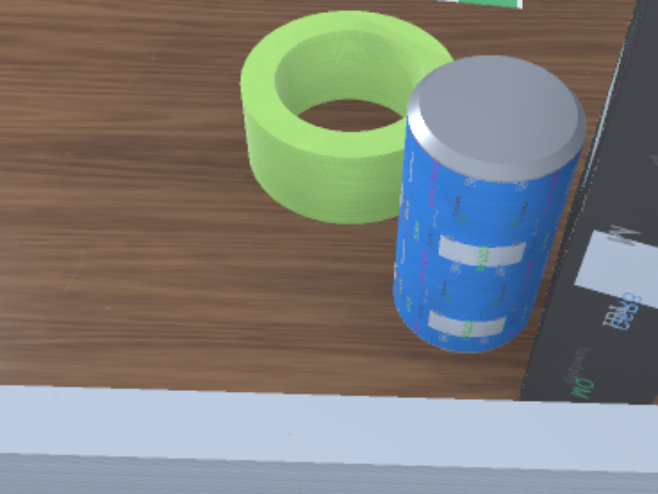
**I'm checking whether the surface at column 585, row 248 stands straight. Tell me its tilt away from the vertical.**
roughly 0 degrees

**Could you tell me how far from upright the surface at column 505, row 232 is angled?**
roughly 0 degrees

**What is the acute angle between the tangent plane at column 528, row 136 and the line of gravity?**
roughly 90 degrees

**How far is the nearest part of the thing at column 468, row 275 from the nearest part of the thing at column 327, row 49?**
roughly 1.0 in

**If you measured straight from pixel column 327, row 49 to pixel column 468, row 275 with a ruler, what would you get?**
roughly 7.1 in

